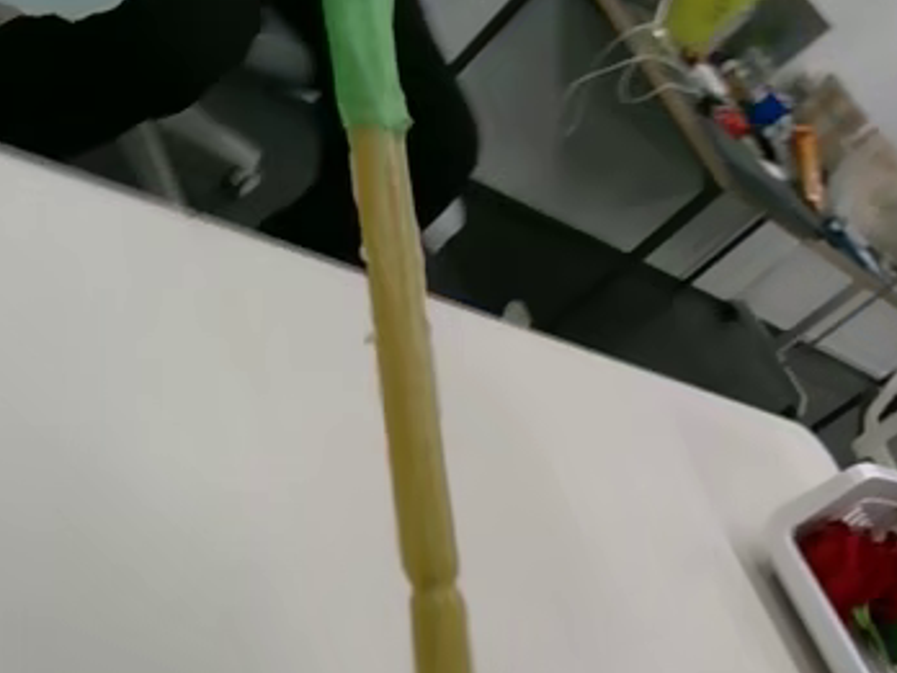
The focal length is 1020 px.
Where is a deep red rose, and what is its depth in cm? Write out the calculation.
Pixel: (849, 565)
Opposite edges: (834, 522), (879, 597)
Size in the image = sqrt((879 - 834)**2 + (597 - 522)**2) = 87 px
Physical size ~ 7.1 cm
Distance = focal length * physical size / size in the image = 1020 * 7.1 / 87 = 83.2 cm
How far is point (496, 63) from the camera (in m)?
2.525
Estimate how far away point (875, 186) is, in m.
2.842
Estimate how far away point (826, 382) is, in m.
4.377
